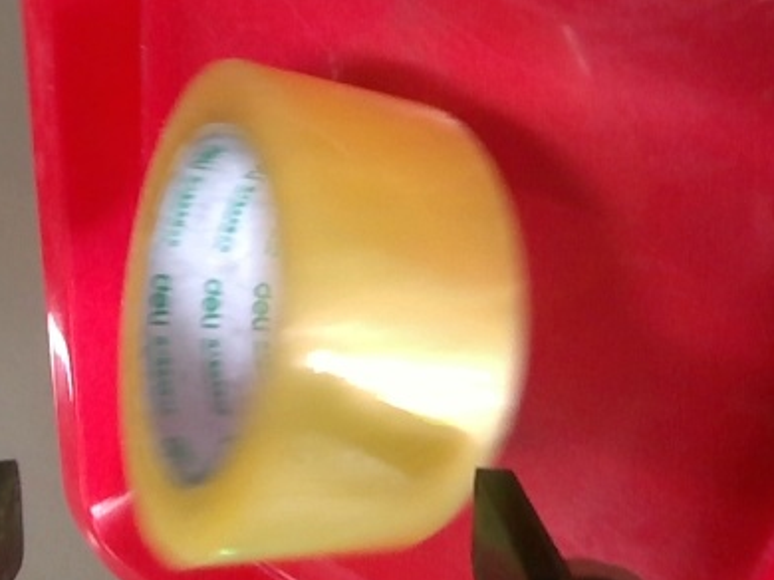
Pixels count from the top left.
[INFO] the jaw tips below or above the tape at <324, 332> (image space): Below.
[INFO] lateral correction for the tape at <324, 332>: Right: 1.4 centimeters.
